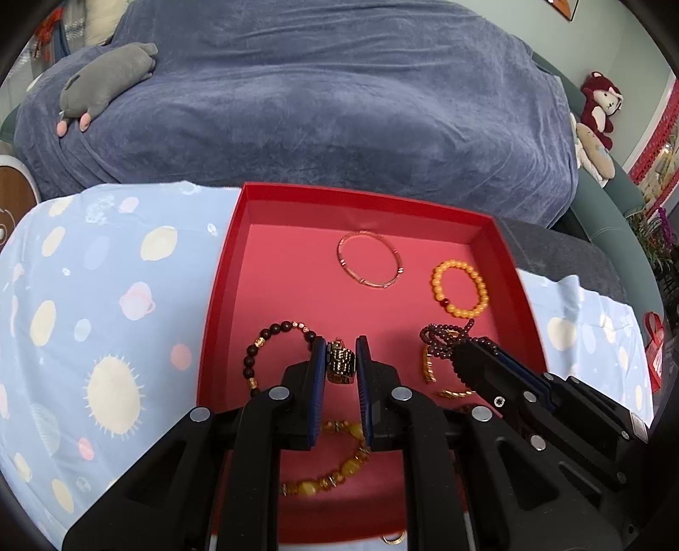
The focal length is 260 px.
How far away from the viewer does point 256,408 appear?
2.74 inches

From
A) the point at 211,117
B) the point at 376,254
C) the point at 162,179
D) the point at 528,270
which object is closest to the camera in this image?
the point at 376,254

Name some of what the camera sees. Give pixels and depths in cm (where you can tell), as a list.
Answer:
- yellow amber bracelet (350,467)
- dark bead bracelet (263,352)
- red tray (221,297): 15.2 cm
- thin rose-gold bangle (369,265)
- orange bead bracelet (461,288)

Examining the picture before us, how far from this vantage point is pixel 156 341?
0.521 ft

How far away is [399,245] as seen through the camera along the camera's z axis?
248mm

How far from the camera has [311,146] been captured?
598 millimetres

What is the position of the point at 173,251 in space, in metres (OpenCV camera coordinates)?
(-0.152, -0.022, 0.203)

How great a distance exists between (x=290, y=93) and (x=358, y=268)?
0.572 meters

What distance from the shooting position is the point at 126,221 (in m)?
0.209

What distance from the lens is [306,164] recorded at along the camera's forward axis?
0.640 metres

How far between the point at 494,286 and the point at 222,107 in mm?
675

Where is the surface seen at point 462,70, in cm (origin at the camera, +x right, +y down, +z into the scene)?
(48.7, -81.7, 71.0)

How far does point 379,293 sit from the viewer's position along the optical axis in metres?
0.216

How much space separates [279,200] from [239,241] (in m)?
0.048

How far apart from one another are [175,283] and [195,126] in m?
0.544

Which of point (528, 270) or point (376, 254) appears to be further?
point (528, 270)

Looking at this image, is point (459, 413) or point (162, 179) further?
point (162, 179)

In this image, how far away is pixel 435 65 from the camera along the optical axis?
0.701 metres
